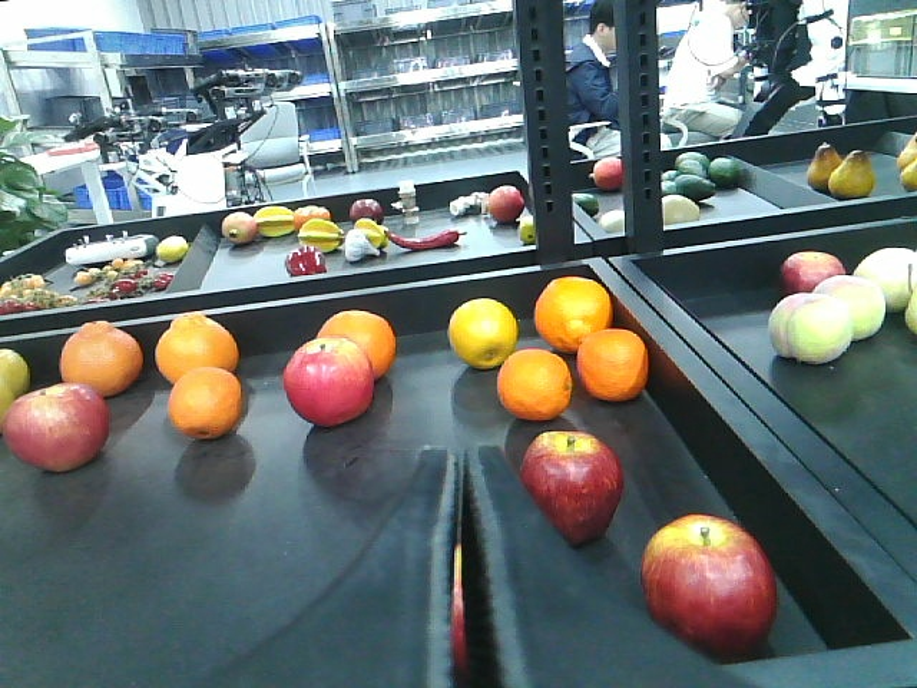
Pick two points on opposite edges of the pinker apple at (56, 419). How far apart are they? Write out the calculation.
Real span ≈ 8.8 cm
Edge pixels: (56, 384), (56, 470)
Span in pixels = 470 - 384 = 86 px
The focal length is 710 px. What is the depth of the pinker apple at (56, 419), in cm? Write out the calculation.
Distance from the camera = focal length * real span / span in pixels = 710 * 8.8 / 86 = 72.7 cm
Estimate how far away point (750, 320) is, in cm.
89.6
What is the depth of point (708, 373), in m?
0.63
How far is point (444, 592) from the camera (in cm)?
7.6
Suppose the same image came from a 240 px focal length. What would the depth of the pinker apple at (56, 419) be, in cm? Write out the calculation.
Distance from the camera = focal length * real span / span in pixels = 240 * 8.8 / 86 = 24.6 cm
